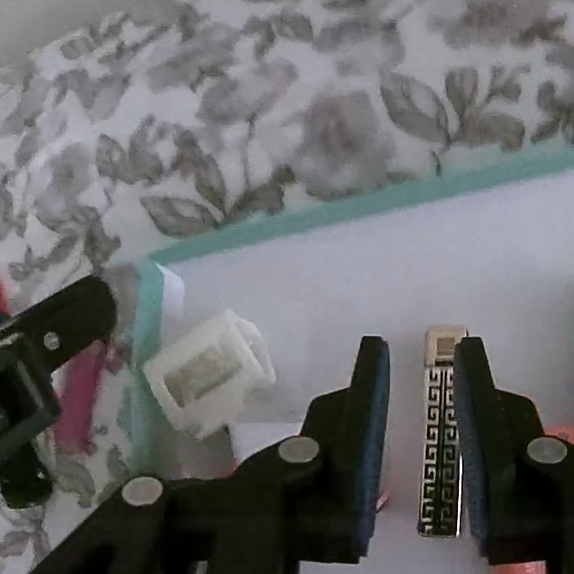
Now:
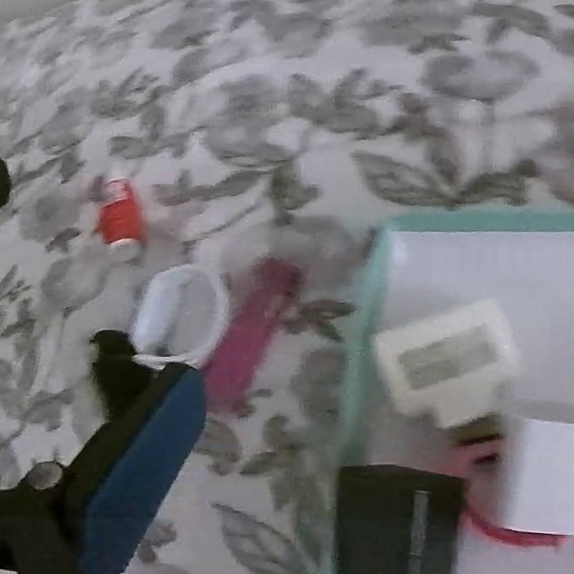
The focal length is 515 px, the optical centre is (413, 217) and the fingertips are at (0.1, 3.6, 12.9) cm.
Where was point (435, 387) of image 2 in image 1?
[198, 402]
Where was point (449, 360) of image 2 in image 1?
[203, 375]
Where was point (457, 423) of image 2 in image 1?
[205, 434]
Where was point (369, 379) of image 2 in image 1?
[149, 403]
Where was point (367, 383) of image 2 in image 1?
[148, 407]
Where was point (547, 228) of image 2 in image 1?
[294, 229]
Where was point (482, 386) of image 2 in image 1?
[235, 394]
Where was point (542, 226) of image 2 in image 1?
[289, 228]
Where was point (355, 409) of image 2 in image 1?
[145, 431]
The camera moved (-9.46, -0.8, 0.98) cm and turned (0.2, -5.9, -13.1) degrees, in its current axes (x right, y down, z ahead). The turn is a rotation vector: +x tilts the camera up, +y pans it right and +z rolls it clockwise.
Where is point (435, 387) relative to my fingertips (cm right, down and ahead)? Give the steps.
In image 1: (198, 402)
Lens distortion: too large to triangulate
Estimated depth ≈ 19.2 cm
Right of the camera ≈ 0.9 cm
Down from the camera ≈ 6.6 cm
Offset = (right, down, depth) - fingertips = (0.9, 6.6, 19.2) - (0.1, 3.6, 12.9) = (0.8, 3.0, 6.3) cm
Would closing now pinch that exact spot? no
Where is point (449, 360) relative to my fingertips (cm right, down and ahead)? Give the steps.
In image 1: (203, 375)
Lens distortion: too large to triangulate
Estimated depth ≈ 19.5 cm
Right of the camera ≈ 1.4 cm
Down from the camera ≈ 5.6 cm
Offset = (right, down, depth) - fingertips = (1.4, 5.6, 19.5) - (0.1, 3.6, 12.9) = (1.3, 2.0, 6.6) cm
Would closing now pinch that exact spot? no
